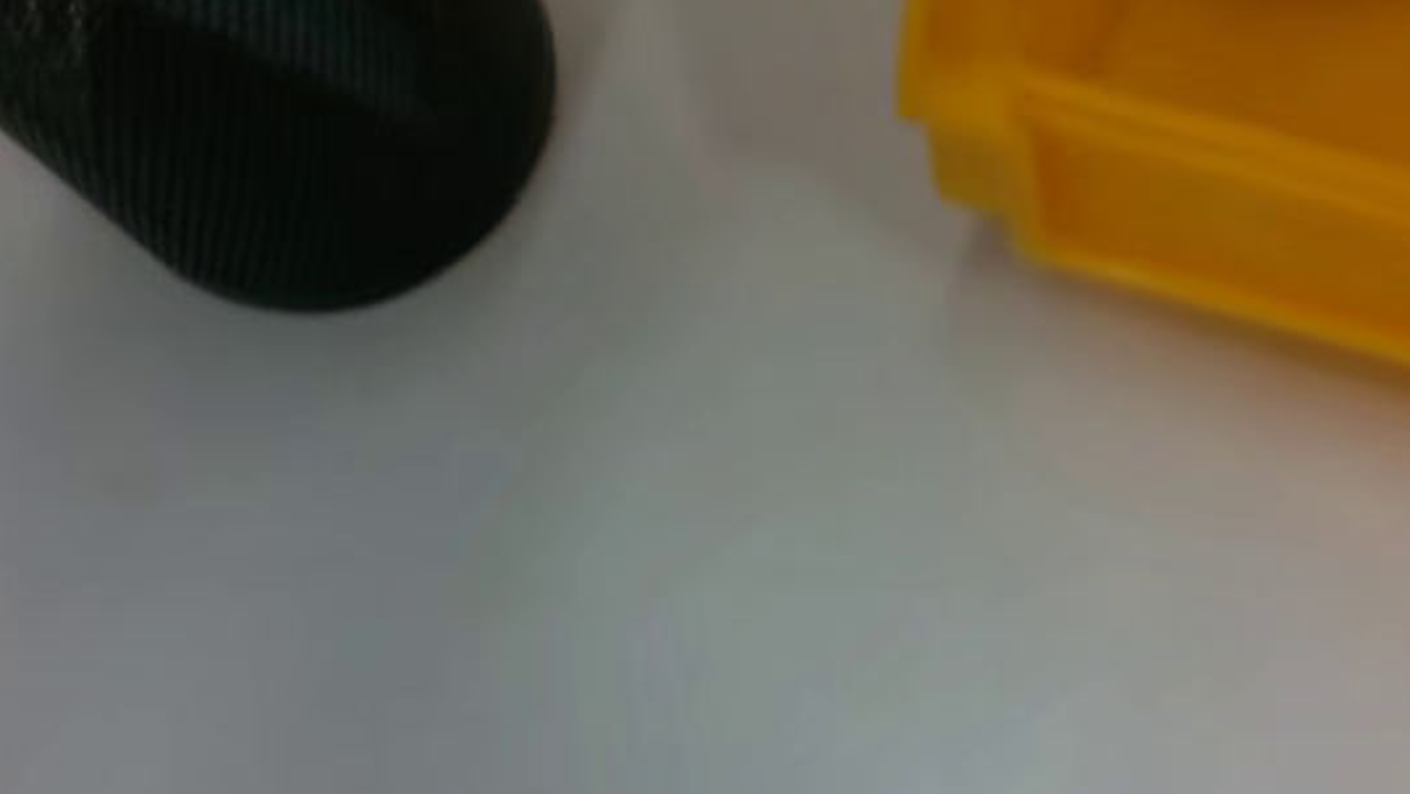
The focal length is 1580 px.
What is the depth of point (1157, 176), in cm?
19.2
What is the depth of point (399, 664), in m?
0.247
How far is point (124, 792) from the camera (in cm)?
24.8
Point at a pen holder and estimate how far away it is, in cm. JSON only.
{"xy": [250, 132], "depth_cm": 21.4}
